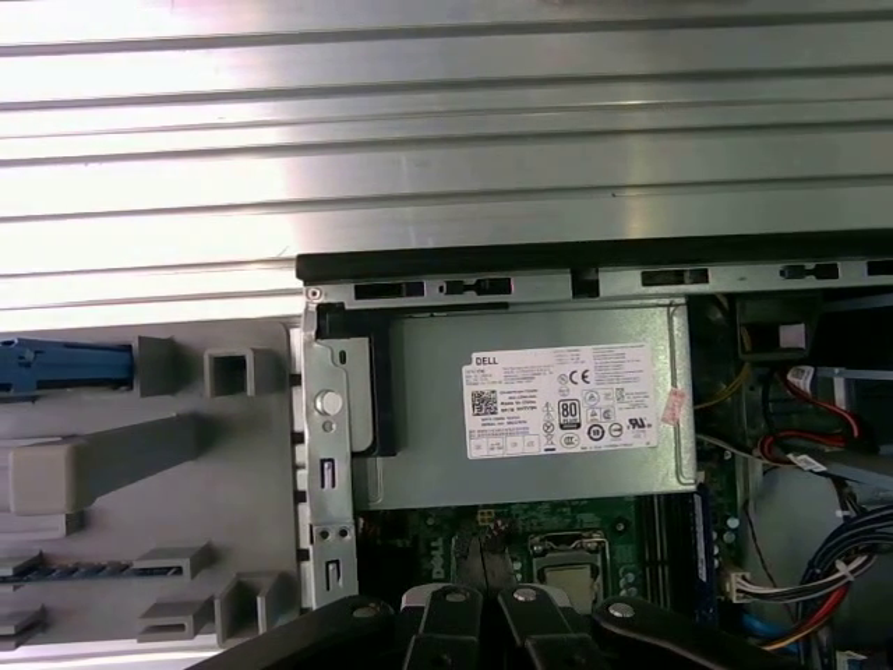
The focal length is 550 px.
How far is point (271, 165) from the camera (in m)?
0.380
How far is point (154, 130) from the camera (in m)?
0.379
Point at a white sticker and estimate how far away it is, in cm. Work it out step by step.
Location: (568, 398)
Edges: (465, 406), (653, 395)
Apparent span = √((653 - 465)² + (406 - 395)²) = 188 px
Real span ≈ 7.6 cm
Depth = focal length · real span / apparent span = 550 · 7.6 / 188 = 22.2 cm
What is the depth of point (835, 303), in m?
0.290
